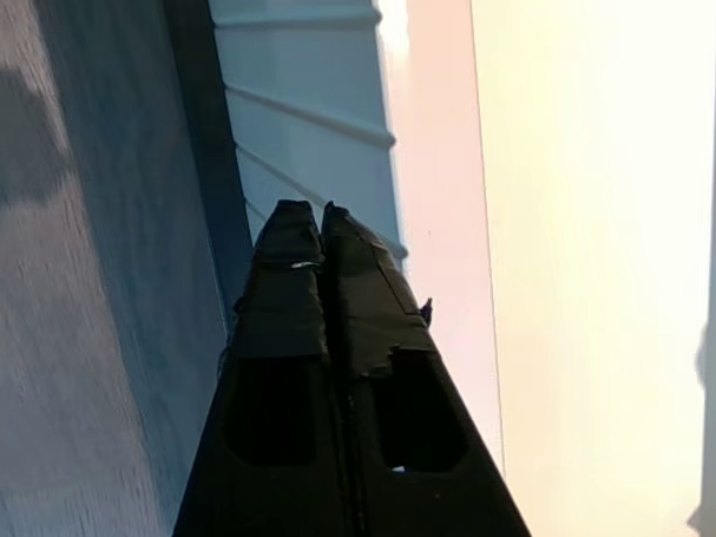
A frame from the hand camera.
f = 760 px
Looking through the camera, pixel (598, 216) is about 12.1in away.
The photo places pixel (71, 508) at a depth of 22.7in.
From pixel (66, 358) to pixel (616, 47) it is 16.7in.
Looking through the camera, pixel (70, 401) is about 21.7in away.
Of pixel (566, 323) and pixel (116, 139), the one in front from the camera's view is pixel (566, 323).
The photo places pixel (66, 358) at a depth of 21.2in.
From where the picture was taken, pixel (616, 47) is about 11.3in away.
